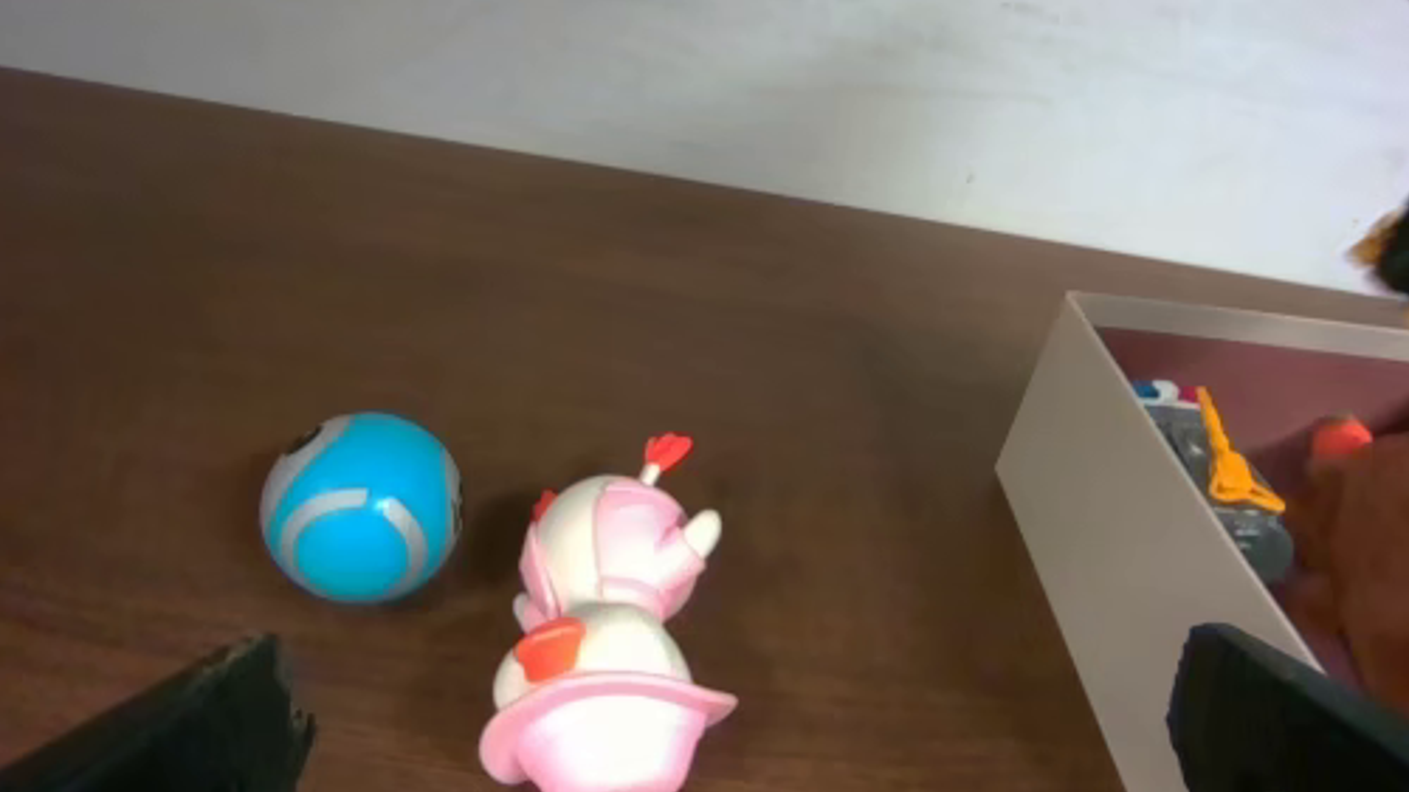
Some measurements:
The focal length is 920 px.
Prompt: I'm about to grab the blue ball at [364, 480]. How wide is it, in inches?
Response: I'd estimate 2.1 in.

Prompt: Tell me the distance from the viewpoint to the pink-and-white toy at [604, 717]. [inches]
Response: Roughly 8.9 in.

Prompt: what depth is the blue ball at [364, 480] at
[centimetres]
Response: Roughly 26.5 cm from the viewpoint.

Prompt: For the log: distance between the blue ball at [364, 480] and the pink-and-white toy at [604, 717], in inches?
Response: Around 4.0 in, point to point.

